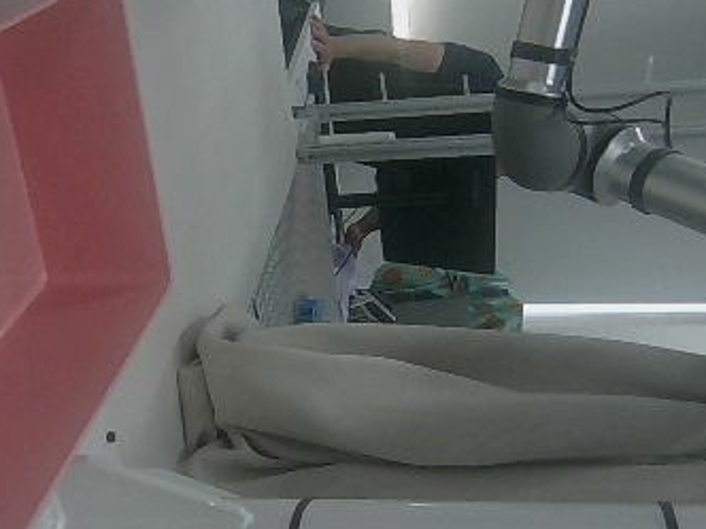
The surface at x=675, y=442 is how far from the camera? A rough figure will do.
Approx. 1.1 m.

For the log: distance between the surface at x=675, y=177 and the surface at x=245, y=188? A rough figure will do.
Approx. 0.6 m.

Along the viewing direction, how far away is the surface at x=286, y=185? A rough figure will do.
Approx. 1.8 m.

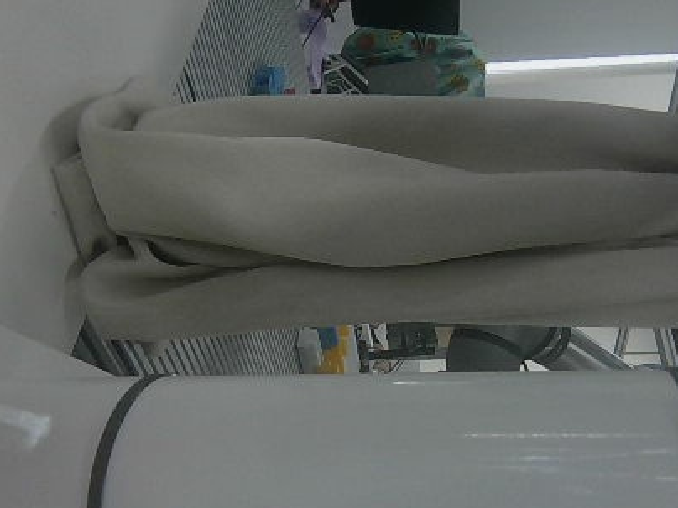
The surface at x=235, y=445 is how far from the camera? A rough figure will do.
Approx. 0.3 m.

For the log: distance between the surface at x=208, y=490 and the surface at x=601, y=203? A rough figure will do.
Approx. 0.5 m.

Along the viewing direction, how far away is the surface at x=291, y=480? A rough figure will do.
Approx. 0.3 m.

